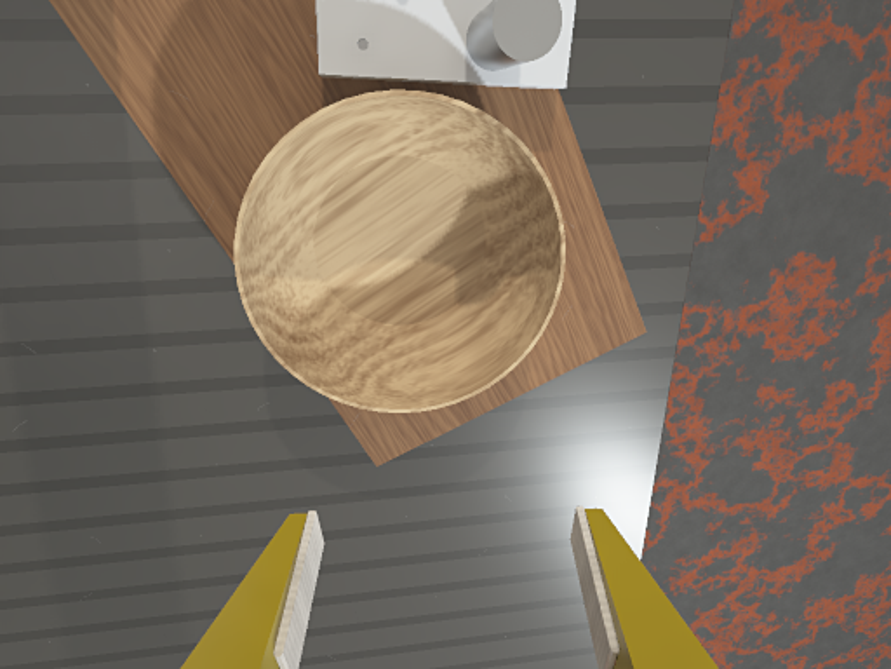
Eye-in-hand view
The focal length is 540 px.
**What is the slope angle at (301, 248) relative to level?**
39 degrees

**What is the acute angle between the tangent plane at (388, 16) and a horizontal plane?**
0 degrees

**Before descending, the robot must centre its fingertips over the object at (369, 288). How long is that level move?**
16 mm

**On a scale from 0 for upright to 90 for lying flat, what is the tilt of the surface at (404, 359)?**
40 degrees

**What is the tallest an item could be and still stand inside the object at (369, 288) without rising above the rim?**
55 mm

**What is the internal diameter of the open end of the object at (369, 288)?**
167 mm

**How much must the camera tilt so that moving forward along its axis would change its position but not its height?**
66 degrees

